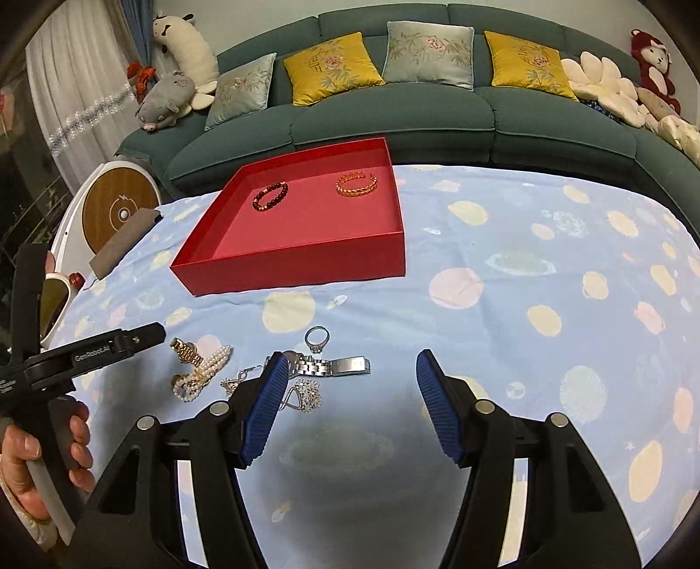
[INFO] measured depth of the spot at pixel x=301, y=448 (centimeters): 15.4
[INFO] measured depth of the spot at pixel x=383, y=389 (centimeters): 17.4
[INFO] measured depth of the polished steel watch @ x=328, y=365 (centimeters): 18.9
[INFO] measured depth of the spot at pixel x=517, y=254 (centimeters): 22.6
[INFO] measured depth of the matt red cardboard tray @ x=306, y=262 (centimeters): 22.6
